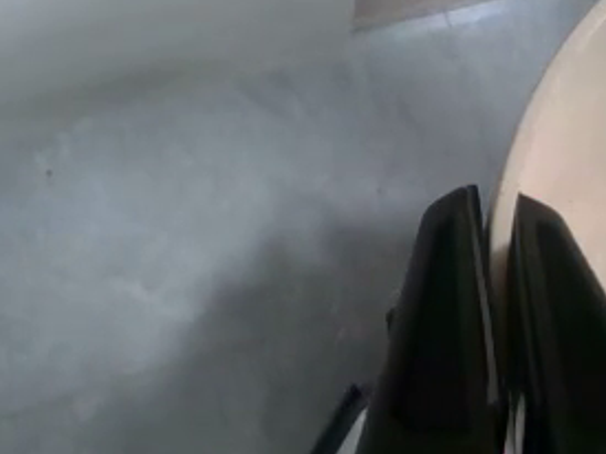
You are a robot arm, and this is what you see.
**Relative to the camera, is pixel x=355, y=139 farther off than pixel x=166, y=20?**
Yep

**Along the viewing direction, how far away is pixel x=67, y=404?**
Its depth is about 71.5 centimeters.

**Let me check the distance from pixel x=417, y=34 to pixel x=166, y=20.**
approx 34.7 centimeters

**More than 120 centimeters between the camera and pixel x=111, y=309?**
Nope

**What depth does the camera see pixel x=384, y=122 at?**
Maybe 73.9 centimeters.

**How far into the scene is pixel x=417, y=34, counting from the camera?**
It's about 75.0 centimeters away.

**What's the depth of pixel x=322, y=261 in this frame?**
Roughly 72.5 centimeters.

